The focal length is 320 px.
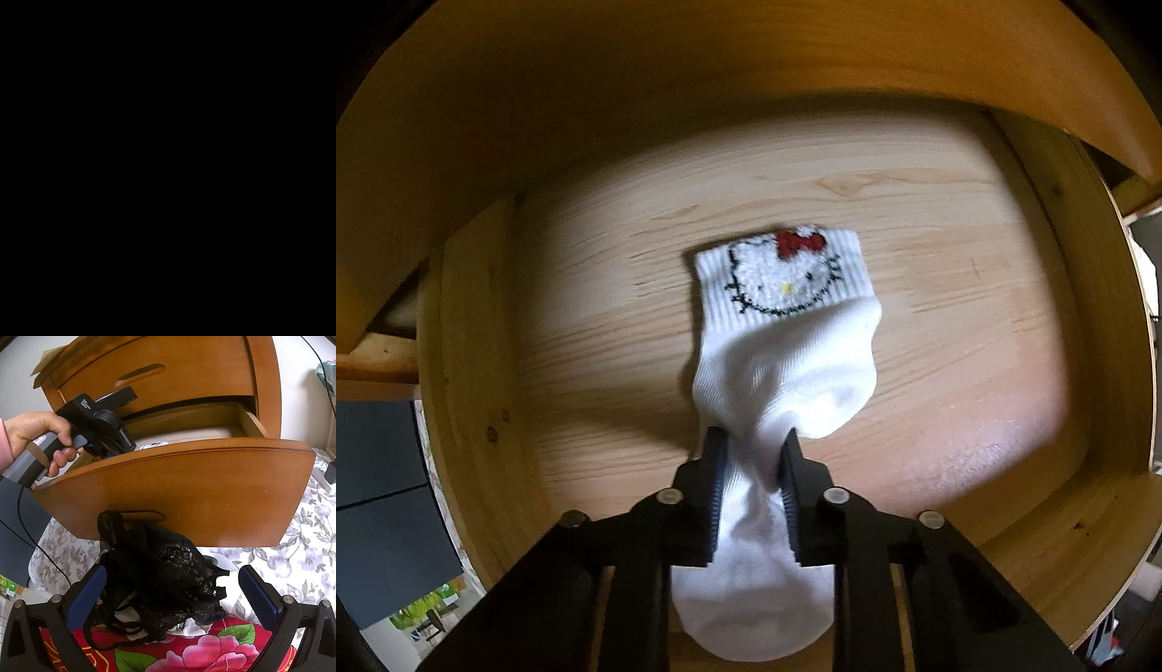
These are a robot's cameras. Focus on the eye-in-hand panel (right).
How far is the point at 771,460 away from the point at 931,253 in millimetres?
104

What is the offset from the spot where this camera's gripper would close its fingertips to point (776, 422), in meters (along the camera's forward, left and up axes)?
(-0.033, -0.009, 0.014)

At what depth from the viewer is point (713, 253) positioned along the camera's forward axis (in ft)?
0.36

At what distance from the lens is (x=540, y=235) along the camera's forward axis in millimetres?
118

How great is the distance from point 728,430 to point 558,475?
81 millimetres

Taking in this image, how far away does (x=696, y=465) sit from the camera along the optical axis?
88 millimetres

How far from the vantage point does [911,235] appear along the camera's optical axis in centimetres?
11.2

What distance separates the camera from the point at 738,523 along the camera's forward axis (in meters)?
0.10

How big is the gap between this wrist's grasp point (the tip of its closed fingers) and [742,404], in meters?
0.03

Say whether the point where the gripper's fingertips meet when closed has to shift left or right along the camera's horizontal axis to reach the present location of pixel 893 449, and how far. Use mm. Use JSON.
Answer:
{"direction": "right", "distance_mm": 57}

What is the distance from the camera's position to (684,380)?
0.11 m

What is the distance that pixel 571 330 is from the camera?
0.12m

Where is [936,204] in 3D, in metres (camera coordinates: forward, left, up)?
(0.113, -0.085, 0.068)

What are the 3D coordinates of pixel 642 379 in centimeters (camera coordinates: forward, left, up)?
(11.3, 3.9, -0.9)

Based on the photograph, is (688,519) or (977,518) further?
(977,518)

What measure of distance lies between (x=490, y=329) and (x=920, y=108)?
0.25 m

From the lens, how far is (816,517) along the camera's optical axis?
0.07m

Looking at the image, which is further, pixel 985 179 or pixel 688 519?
pixel 985 179

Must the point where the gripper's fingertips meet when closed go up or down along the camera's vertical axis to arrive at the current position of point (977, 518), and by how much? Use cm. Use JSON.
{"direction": "down", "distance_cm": 4.4}

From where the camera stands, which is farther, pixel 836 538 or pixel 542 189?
pixel 542 189

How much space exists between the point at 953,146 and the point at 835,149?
0.07 metres

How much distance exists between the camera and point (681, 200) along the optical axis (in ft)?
0.38

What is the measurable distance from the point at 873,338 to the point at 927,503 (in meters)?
0.07

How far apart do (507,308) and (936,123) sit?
24.1 centimetres

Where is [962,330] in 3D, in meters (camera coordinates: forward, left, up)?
(0.110, -0.089, 0.010)
